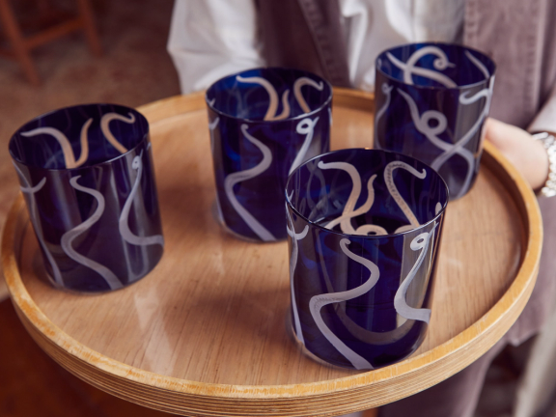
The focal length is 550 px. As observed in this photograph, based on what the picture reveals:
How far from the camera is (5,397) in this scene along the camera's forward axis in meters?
1.03

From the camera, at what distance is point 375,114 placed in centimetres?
49

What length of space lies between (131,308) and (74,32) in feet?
8.35

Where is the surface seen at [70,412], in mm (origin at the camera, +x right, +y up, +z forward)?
(-381, -375, 1007)

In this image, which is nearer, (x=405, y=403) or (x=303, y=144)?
(x=303, y=144)

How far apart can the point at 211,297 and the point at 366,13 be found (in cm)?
47

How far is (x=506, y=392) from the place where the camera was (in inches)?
43.1

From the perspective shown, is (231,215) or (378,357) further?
(231,215)

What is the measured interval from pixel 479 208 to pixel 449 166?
58mm

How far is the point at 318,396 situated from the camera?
13.2 inches

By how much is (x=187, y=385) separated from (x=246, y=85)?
27 centimetres

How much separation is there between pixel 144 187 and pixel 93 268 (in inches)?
2.8

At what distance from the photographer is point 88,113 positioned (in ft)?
1.47

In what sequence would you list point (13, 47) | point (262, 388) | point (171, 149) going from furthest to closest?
1. point (13, 47)
2. point (171, 149)
3. point (262, 388)

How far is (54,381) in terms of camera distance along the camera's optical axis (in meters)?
1.06

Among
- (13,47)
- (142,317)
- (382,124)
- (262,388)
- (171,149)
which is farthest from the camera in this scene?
(13,47)

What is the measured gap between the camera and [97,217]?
1.23 feet

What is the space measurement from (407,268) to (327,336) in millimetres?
70

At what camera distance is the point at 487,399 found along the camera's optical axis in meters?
1.08

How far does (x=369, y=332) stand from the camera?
1.08 feet

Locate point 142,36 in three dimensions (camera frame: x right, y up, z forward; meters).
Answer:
(-0.63, 0.80, 2.53)

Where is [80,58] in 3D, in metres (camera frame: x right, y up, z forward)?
(-0.86, 0.66, 2.40)

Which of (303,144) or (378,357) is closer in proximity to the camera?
(378,357)
